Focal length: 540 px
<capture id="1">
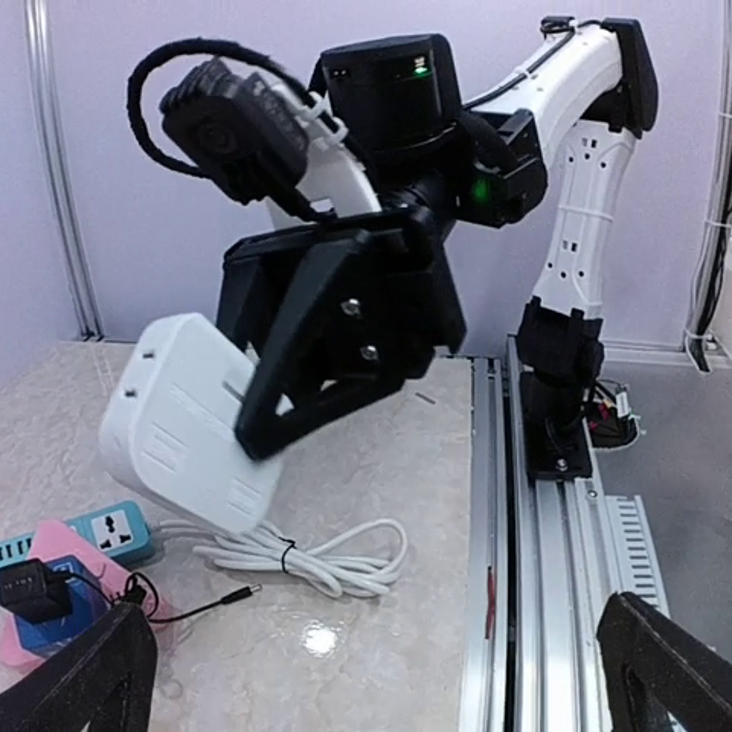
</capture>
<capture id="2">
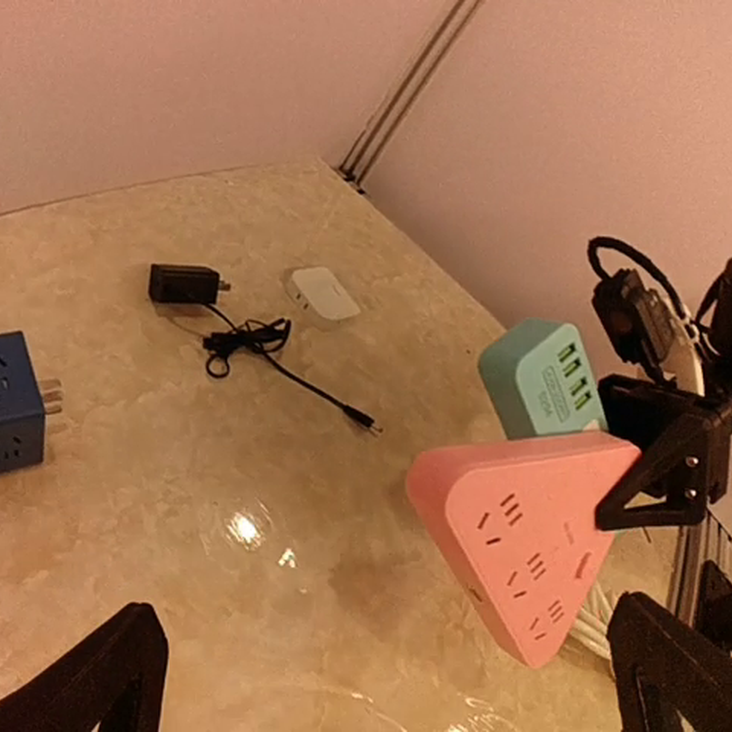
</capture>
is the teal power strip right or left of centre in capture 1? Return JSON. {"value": "left"}
